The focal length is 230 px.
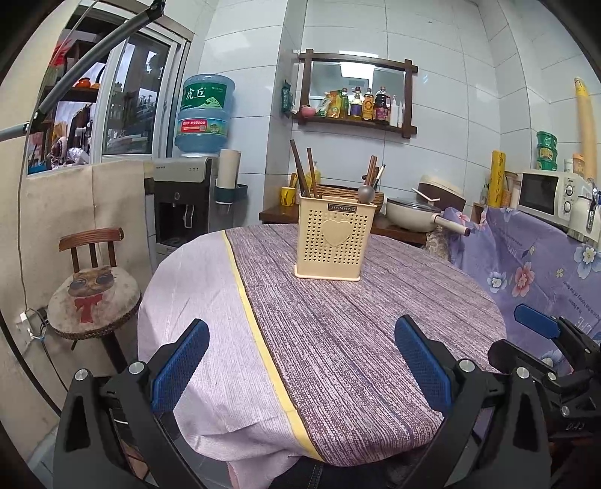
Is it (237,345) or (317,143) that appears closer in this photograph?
(237,345)

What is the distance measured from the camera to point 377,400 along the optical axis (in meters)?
0.189

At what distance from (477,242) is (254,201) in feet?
3.669

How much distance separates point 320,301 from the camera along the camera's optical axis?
369 millimetres

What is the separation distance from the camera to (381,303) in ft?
1.227

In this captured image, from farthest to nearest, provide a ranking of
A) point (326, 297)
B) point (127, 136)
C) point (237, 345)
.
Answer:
1. point (127, 136)
2. point (326, 297)
3. point (237, 345)

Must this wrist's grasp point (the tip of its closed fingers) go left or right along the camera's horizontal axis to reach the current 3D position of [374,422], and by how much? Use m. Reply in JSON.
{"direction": "right", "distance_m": 0.067}

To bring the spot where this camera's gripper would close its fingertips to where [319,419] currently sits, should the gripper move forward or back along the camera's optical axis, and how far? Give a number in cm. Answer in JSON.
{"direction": "forward", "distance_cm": 3.6}

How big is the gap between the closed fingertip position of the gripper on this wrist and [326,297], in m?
0.259

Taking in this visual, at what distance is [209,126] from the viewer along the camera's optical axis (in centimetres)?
83.7

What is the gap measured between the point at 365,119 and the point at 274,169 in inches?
24.57

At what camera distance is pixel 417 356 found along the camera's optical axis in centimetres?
8.1

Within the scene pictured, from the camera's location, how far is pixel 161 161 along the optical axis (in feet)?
2.783

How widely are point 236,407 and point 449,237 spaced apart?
1.036 metres

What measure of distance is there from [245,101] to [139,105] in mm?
554

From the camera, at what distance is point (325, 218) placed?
40.5 cm

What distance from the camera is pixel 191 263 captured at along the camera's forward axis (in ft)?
1.466

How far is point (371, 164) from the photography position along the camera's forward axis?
0.456 meters

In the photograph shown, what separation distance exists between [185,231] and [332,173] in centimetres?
92.6

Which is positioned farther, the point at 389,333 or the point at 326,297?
the point at 326,297

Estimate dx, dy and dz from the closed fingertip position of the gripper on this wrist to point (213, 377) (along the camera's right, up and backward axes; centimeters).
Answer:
(-9.0, -9.3, -6.8)

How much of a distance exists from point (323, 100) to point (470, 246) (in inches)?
45.35

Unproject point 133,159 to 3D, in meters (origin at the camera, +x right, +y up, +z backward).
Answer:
(-0.764, 0.423, -0.780)

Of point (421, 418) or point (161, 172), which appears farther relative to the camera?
point (161, 172)

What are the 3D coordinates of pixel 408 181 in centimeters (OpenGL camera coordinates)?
(67.1, 44.5, -129.4)

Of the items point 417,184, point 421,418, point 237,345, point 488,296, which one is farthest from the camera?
point 417,184

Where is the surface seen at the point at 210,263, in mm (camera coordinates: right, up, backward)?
(-191, -22, -457)
